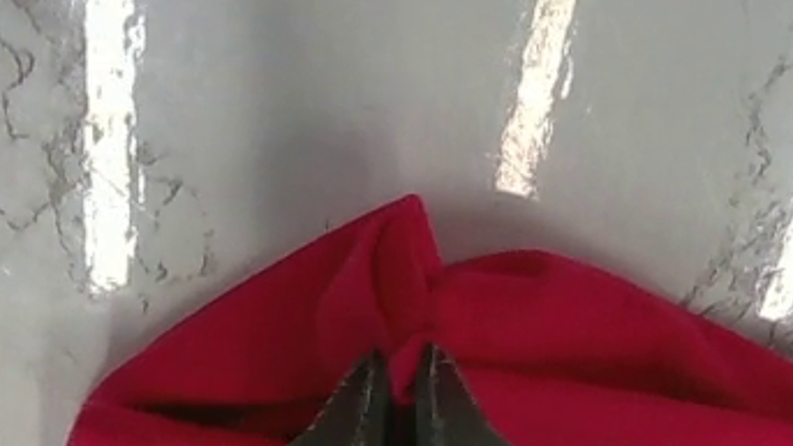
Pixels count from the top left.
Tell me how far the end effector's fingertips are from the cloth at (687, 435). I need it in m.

About 0.064 m.

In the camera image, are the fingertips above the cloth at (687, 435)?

Yes.

